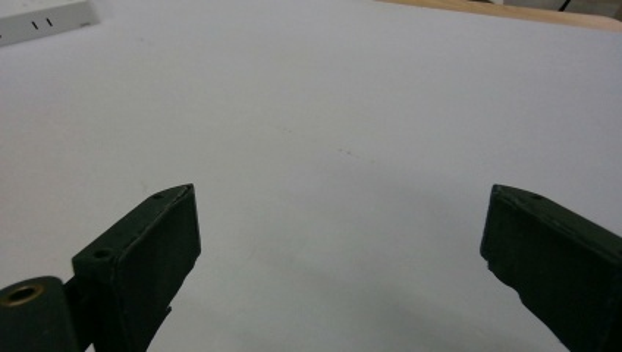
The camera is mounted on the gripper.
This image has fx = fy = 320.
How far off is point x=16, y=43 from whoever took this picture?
316 mm.

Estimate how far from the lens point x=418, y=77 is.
239 mm.

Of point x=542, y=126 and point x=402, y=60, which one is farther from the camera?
Point x=402, y=60.

